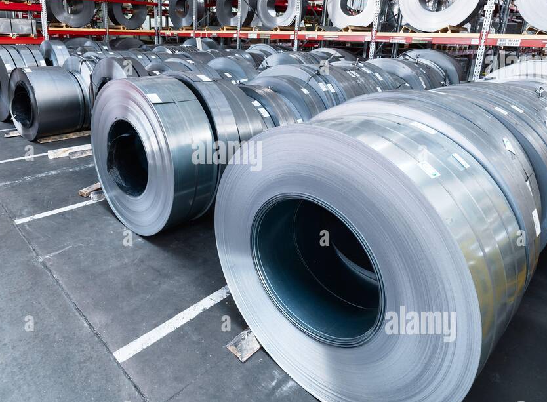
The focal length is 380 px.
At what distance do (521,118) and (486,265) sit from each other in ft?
5.11

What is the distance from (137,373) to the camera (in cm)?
177

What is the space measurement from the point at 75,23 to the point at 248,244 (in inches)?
422

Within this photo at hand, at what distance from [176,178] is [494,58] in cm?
759

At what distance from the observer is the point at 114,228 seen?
304 centimetres

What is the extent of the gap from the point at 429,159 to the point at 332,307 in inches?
37.9

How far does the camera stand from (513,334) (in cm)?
237

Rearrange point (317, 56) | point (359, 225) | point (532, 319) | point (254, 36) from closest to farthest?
1. point (359, 225)
2. point (532, 319)
3. point (317, 56)
4. point (254, 36)

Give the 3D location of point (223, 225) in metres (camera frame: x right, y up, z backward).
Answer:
(-0.27, -0.13, -1.97)

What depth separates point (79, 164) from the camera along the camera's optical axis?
4.28 metres

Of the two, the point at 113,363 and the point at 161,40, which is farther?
the point at 161,40

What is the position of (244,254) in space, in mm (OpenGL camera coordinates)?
(-154, -270, -1937)

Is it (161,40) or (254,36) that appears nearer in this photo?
(254,36)

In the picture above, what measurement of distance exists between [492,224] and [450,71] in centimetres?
672

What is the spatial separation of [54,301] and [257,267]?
1.27 m

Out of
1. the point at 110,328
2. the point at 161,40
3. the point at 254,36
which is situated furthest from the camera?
the point at 161,40

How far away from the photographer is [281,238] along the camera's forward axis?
2094 mm

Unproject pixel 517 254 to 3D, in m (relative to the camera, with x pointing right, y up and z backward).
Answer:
(0.88, -0.19, -1.54)

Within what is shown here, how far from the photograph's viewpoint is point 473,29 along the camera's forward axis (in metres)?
9.06

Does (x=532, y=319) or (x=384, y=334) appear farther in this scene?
(x=532, y=319)

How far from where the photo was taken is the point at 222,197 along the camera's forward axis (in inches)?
75.5

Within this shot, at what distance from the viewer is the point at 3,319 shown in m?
1.98

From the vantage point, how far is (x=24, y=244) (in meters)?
2.66
